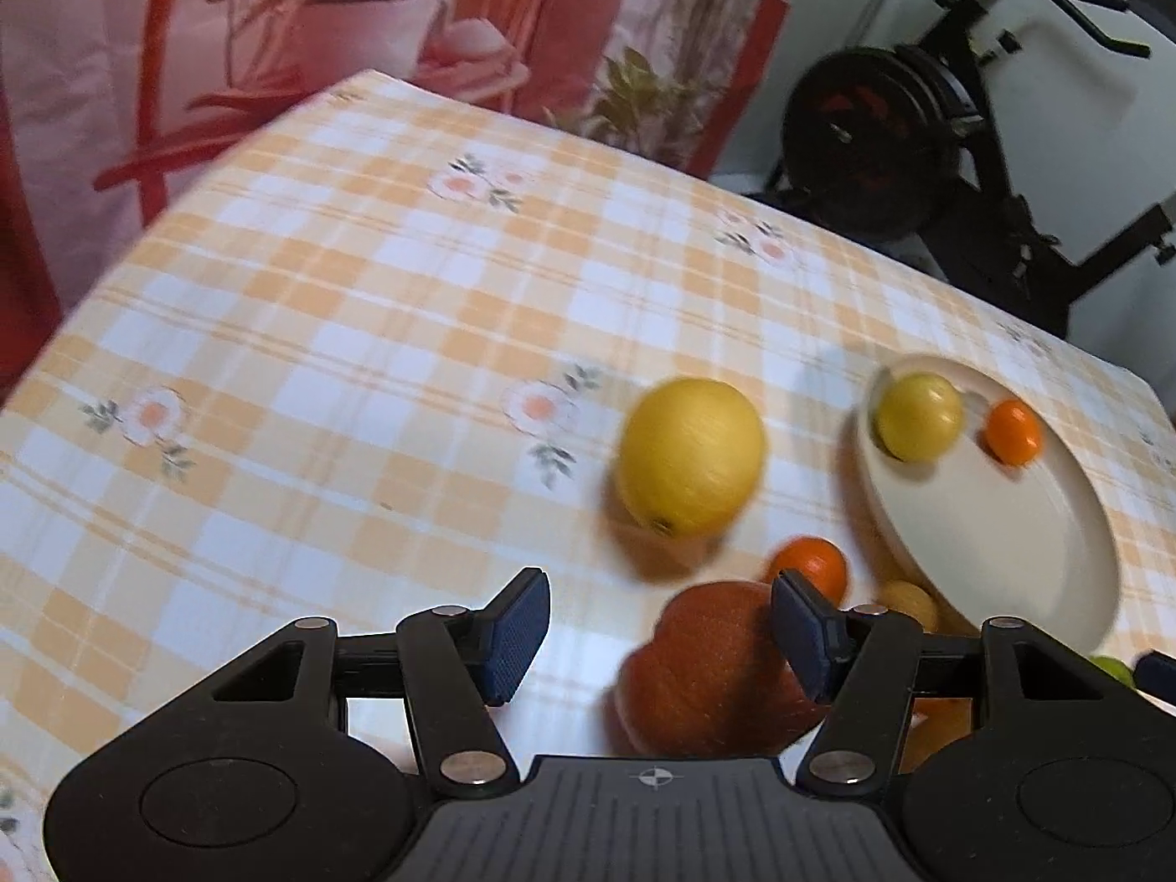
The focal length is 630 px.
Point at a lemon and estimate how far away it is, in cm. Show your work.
Pixel: (692, 455)
Edge pixels: (668, 537), (714, 379)
Span in pixels = sqrt((714 - 668)^2 + (537 - 379)^2) = 165 px
Actual span ≈ 5.9 cm
Depth = focal length * actual span / span in pixels = 630 * 5.9 / 165 = 22.5 cm
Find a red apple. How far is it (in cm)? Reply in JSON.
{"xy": [713, 681], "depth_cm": 14.2}
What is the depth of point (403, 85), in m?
0.423
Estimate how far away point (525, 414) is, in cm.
25.8
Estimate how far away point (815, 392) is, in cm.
33.1
